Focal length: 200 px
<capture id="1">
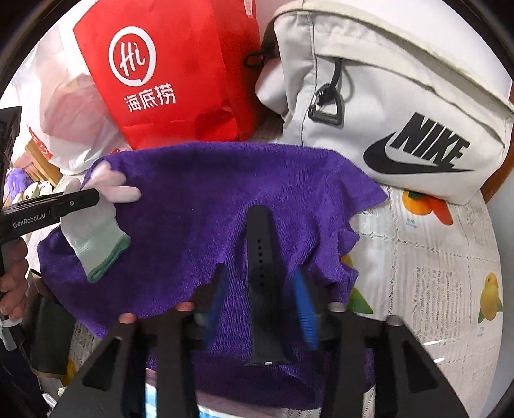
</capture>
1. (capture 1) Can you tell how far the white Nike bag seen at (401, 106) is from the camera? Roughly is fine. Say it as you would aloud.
One hundred fourteen millimetres.
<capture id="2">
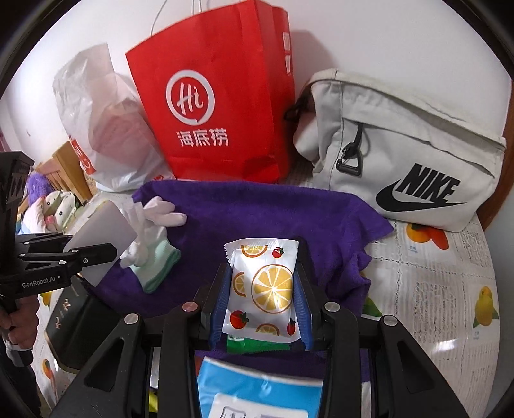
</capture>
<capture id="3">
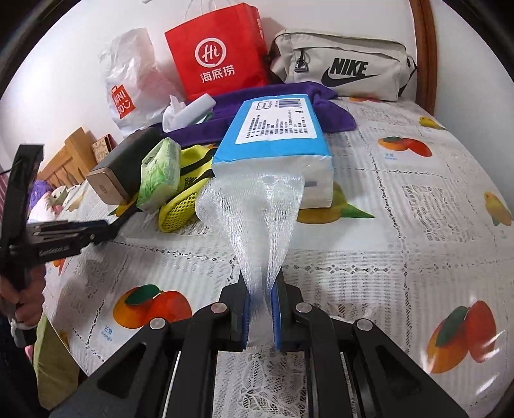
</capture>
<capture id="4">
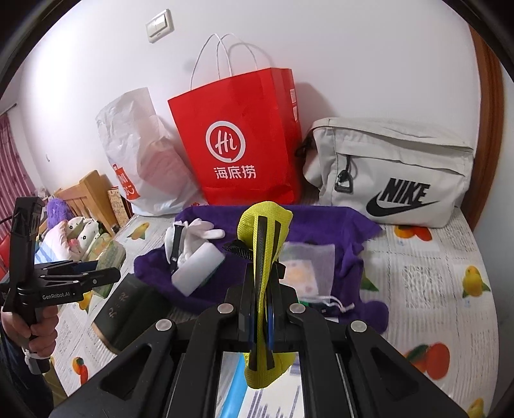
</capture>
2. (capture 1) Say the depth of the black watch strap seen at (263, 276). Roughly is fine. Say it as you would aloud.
One hundred forty-three millimetres.
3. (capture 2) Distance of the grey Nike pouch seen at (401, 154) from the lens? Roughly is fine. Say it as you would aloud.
One hundred seventy-two millimetres.
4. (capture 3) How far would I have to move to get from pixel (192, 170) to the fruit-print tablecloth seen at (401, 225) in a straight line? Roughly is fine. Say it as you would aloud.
Two hundred fifteen millimetres.
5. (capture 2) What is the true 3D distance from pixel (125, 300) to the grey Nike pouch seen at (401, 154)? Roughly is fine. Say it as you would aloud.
Three hundred fifty-six millimetres.
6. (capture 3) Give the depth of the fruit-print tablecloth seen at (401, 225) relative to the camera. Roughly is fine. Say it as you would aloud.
One hundred thirty-three millimetres.
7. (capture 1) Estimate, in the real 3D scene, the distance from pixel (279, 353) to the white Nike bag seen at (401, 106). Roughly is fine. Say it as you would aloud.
Two hundred eleven millimetres.
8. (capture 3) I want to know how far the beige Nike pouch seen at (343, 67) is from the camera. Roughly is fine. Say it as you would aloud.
Three hundred twelve millimetres.
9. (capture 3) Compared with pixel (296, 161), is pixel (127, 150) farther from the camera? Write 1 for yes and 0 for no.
1
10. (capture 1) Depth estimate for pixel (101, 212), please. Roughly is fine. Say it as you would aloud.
One hundred eighty-two millimetres.
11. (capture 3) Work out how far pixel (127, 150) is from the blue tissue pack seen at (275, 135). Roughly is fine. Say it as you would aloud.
Two hundred eighteen millimetres.
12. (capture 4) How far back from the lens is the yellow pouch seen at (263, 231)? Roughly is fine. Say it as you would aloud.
One hundred two millimetres.
